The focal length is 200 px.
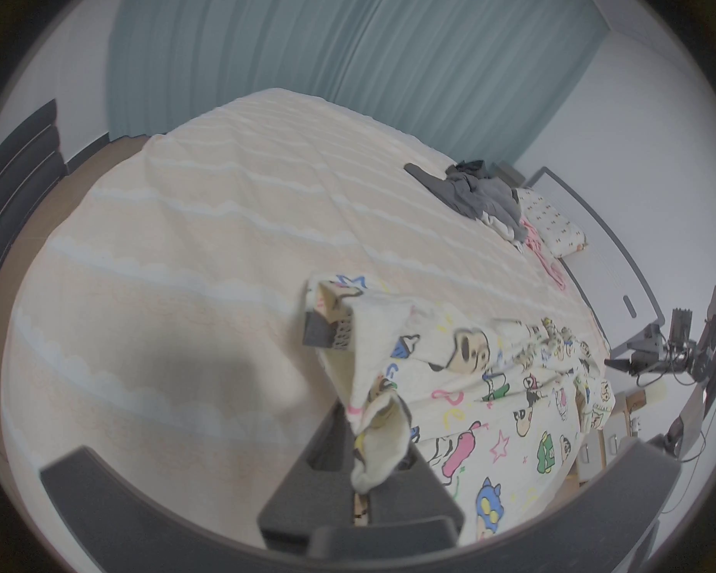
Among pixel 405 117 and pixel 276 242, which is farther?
pixel 405 117

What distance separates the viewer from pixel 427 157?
666mm

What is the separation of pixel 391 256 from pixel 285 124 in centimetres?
40.1

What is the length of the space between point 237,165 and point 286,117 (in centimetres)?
32.8

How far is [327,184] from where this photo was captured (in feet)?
0.791

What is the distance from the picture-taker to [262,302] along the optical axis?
122 millimetres

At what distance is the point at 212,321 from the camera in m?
0.101

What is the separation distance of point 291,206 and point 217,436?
0.194 metres

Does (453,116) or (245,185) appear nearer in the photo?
(245,185)

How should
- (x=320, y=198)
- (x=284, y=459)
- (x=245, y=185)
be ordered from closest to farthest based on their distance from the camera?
(x=284, y=459), (x=245, y=185), (x=320, y=198)

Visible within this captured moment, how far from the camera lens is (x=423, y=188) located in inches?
15.68

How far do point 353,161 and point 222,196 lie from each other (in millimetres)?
256

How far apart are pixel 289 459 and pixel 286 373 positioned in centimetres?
4.6

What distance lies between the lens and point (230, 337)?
101 millimetres

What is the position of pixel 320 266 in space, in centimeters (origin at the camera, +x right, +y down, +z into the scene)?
(-3.0, -1.6, 15.9)

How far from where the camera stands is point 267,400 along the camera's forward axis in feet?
0.294

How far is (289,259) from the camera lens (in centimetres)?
15.1

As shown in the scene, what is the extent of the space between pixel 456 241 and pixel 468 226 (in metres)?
0.120

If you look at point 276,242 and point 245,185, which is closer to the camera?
point 276,242

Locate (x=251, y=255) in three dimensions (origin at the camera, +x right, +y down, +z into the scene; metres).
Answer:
(-0.080, -0.023, 0.139)

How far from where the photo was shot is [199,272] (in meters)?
0.114

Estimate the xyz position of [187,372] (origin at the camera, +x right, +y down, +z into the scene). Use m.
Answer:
(-0.089, 0.045, 0.079)

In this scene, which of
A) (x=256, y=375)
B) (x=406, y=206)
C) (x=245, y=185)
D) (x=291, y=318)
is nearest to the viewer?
(x=256, y=375)
